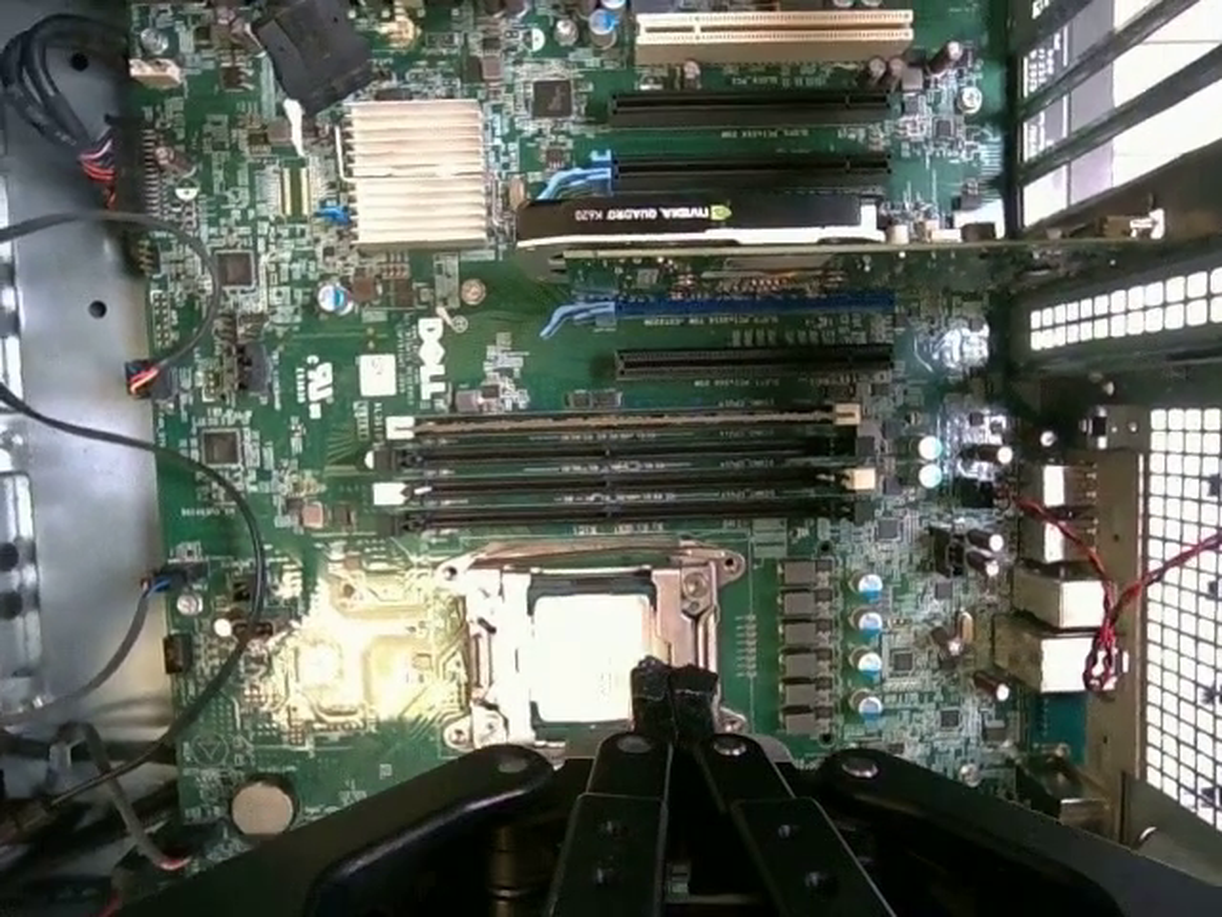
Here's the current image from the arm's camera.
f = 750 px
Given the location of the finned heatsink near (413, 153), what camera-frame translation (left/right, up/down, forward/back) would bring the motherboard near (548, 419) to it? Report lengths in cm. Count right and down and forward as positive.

[-4.2, -8.3, -0.8]

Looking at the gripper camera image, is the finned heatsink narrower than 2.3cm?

no

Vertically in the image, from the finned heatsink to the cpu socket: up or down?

down

